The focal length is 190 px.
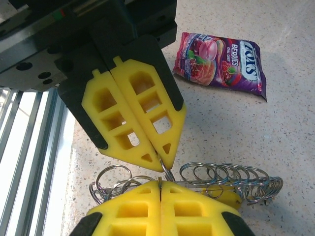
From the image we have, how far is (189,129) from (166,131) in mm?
186

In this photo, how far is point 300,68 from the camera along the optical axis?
37.3 centimetres

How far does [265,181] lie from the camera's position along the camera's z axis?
0.804 feet

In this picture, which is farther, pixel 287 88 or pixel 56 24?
pixel 287 88

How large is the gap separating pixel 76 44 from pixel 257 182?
0.826 ft

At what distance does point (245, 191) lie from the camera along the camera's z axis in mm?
238

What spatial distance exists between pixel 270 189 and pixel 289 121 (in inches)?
4.96

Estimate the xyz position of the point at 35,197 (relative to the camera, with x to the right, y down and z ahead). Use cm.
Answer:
(-14.5, 9.2, 22.5)

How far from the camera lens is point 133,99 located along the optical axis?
3.86 inches

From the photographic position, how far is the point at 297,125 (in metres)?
0.300

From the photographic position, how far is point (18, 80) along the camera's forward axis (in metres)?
0.096

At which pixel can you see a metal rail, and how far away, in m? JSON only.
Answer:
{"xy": [29, 142], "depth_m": 0.258}

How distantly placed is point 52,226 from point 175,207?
0.667ft

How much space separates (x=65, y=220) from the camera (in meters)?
0.212

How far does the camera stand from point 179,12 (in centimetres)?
45.0

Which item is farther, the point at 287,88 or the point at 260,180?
the point at 287,88

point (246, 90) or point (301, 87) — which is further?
point (301, 87)

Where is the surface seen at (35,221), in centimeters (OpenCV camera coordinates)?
(-13.7, 11.3, 21.2)
